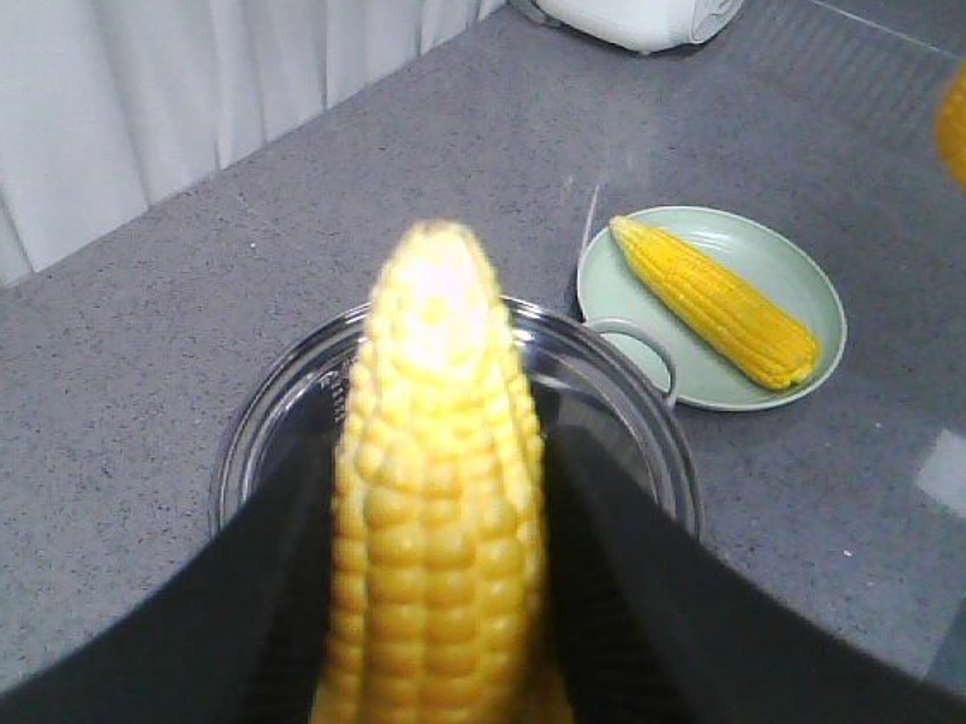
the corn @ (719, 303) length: 179 mm
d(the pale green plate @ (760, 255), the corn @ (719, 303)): 98 mm
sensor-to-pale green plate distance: 684 mm
